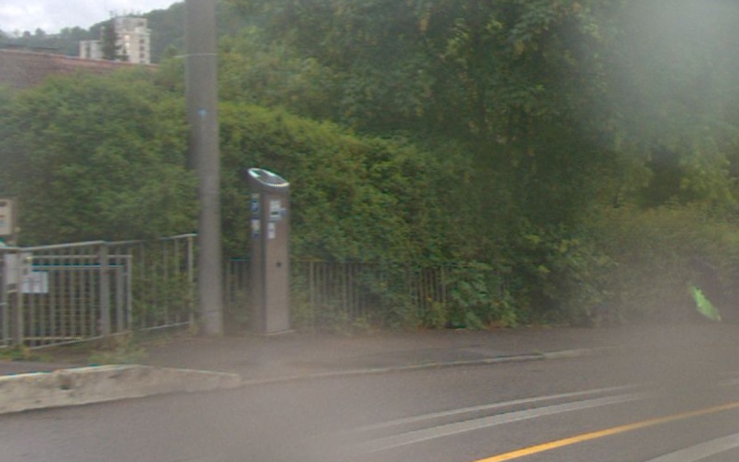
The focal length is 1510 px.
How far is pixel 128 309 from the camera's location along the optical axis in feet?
53.0

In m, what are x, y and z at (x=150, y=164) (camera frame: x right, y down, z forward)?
(-2.23, -0.66, 16.08)

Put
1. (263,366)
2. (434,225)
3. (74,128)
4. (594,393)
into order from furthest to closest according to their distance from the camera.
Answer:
(434,225)
(74,128)
(263,366)
(594,393)

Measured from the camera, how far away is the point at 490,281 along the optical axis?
71.6 ft

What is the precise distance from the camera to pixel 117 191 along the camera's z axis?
16.0 m

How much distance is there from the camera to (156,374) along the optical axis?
1258cm

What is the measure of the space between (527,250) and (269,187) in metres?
6.83

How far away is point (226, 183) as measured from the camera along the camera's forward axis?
17.4 m

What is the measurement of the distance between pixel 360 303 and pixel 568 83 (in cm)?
466

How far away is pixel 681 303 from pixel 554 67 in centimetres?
598

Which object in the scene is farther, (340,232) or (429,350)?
(340,232)

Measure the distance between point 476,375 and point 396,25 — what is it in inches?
323

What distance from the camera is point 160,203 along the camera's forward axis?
53.0 feet

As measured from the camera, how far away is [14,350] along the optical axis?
48.9ft

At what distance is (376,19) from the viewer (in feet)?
71.0

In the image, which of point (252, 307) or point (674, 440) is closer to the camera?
point (674, 440)

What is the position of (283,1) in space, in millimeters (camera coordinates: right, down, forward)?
(-1306, -3391, 23810)

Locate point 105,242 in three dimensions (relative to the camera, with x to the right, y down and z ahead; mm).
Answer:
(-2634, 108, 15786)

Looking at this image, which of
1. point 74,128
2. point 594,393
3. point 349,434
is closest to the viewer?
point 349,434

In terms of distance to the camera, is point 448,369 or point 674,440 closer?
point 674,440

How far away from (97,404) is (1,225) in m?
3.40

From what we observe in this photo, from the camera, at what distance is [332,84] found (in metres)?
21.9

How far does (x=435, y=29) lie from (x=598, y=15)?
2.55 meters
